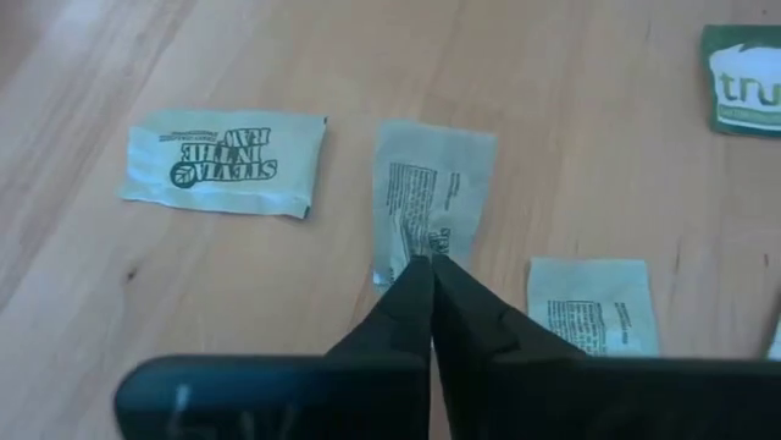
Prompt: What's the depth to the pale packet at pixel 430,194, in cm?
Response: Approximately 11.5 centimeters.

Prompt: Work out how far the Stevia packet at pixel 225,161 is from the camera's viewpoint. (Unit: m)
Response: Roughly 0.124 meters.

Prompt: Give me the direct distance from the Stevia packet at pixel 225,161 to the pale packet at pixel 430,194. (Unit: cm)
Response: Straight line: 6.5 centimeters.

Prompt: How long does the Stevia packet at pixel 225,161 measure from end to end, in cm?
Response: close to 6.1 centimeters

